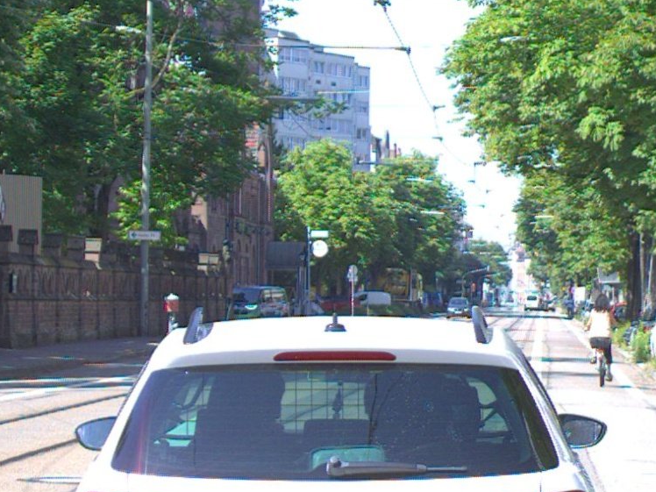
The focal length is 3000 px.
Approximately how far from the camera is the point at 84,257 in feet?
260

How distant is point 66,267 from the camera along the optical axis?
7644 cm

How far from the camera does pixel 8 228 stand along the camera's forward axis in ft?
226

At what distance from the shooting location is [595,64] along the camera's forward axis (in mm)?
58795

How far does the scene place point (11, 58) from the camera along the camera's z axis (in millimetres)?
66057
